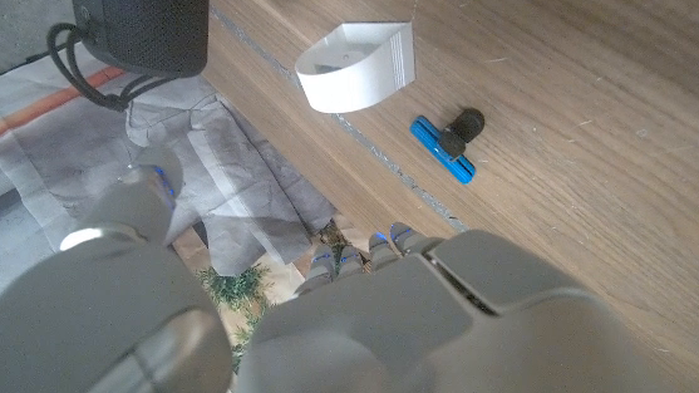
the speaker located at x=139, y=20 distance from lens (cm)	16.8
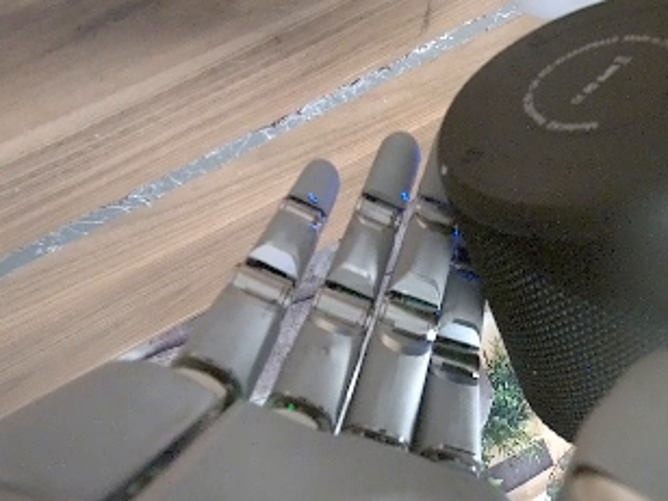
the point at x=87, y=159 distance from lens (cm)	29.4
